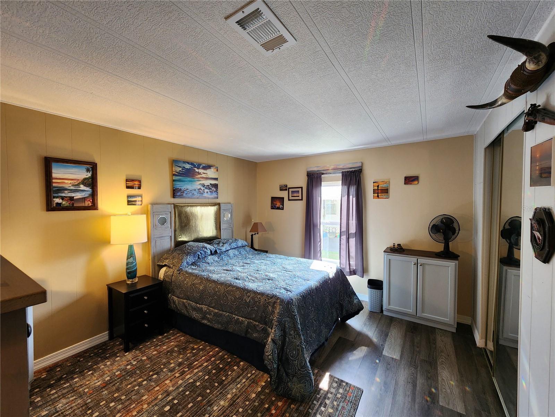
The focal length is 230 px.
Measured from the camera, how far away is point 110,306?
8.80 ft

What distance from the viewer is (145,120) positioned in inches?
98.2

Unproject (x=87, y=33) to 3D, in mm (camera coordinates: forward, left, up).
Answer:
(1199, 1000, 923)

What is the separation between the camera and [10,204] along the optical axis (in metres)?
2.07

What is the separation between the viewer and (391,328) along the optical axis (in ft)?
9.66

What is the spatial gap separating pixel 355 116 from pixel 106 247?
10.5 ft

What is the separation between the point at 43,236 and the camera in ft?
7.43

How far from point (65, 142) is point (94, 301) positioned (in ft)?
5.86

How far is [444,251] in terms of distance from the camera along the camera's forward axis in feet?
9.72

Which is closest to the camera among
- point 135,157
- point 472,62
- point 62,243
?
point 472,62

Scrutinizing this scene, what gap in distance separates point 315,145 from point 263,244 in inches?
96.1

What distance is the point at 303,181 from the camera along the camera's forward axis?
175 inches

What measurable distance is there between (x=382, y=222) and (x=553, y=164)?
2686 mm

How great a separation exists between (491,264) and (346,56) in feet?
8.18

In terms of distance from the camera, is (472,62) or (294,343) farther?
(294,343)

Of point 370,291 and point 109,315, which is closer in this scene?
point 109,315

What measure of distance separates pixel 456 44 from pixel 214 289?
108 inches

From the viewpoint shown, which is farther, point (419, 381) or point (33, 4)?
point (419, 381)

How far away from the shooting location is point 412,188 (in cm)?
340

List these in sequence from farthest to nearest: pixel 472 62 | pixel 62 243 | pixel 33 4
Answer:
1. pixel 62 243
2. pixel 472 62
3. pixel 33 4

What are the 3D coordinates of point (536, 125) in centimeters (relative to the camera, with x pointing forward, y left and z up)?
(124, -141, 45)

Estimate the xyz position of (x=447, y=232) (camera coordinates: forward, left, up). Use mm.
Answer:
(2963, -2212, -314)

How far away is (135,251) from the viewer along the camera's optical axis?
3.01 meters
